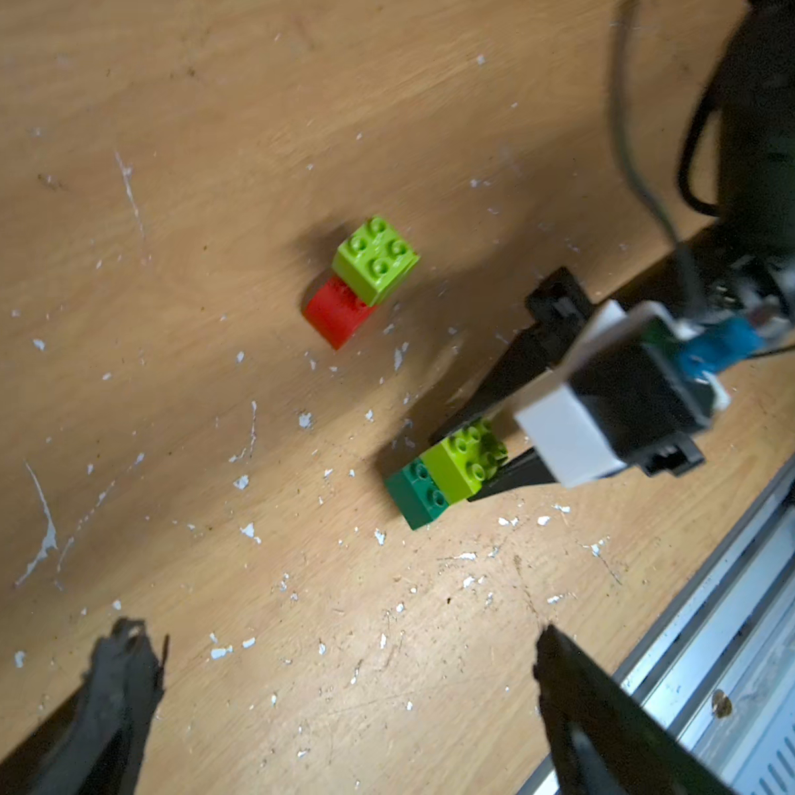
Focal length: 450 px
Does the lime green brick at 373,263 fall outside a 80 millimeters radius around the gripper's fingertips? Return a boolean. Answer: true
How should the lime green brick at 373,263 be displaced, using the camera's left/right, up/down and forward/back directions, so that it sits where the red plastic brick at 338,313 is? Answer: 18 millimeters left, then 18 millimeters down, then 36 millimeters forward
